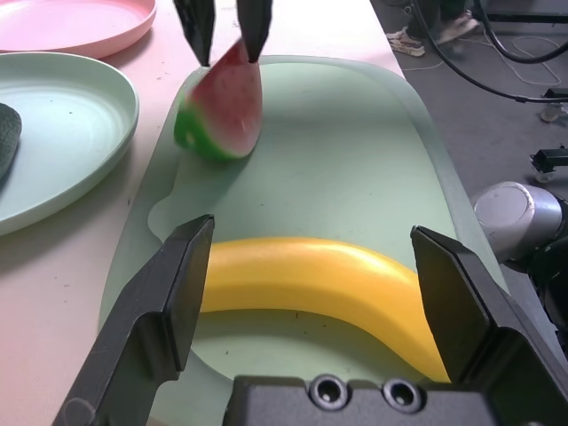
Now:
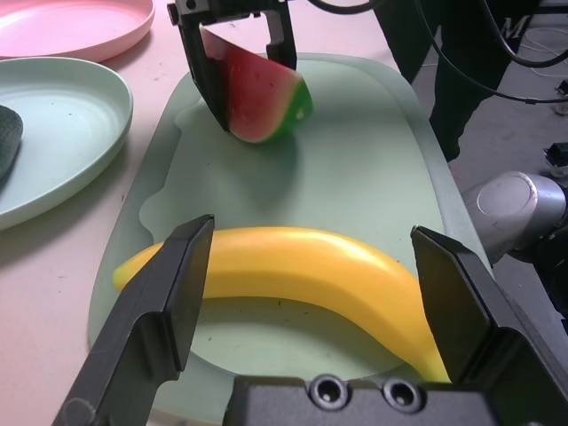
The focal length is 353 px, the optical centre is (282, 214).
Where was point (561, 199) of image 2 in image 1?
[557, 210]
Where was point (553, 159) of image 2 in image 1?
[539, 165]
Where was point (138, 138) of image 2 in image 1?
[144, 140]
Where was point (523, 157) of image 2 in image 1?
[510, 162]
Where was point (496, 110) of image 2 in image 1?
[484, 114]
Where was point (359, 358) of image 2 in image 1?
[380, 372]
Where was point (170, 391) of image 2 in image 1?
[187, 407]
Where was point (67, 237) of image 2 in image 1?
[72, 243]
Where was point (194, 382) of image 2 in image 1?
[212, 398]
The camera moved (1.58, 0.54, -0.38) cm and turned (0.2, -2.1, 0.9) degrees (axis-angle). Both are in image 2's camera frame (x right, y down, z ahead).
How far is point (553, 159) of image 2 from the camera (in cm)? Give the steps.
Same point in image 1: (539, 165)
Lens distortion: small
Without the rotation = (539, 165) rotated by (-0.2, 2.1, -0.9) degrees = (558, 161)
Disparity in x = 558 - 553 = 5 px, too small to triangulate
Depth: about 120.6 cm
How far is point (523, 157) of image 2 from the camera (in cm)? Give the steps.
Same point in image 1: (510, 162)
Lens distortion: small
Without the rotation = (510, 162) rotated by (-0.2, 2.1, -0.9) degrees = (528, 158)
Disparity in x = 528 - 523 = 5 px, too small to triangulate
Depth: about 129.9 cm
